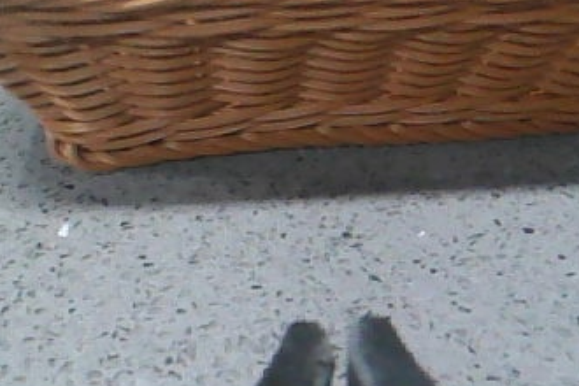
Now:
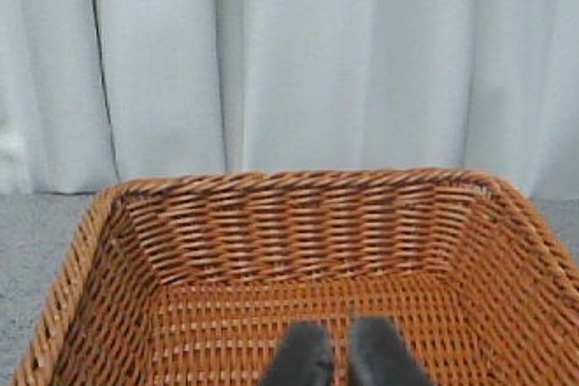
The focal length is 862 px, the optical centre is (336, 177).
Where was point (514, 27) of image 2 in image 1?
out of view
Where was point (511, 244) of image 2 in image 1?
out of view
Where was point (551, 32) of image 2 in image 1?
out of view
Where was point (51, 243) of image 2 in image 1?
out of view
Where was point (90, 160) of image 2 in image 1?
out of view
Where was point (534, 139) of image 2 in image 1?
out of view
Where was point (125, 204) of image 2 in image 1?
out of view
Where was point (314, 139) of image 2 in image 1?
out of view
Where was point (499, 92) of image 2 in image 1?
out of view
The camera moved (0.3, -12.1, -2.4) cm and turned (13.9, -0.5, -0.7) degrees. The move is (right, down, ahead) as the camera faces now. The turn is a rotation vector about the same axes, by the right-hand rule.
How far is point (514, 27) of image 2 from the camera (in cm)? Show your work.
Match in image 1: out of view, so can't triangulate
Estimated depth ≈ 65.5 cm
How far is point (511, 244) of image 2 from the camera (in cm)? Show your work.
Match in image 1: out of view, so can't triangulate
Estimated depth ≈ 46.6 cm
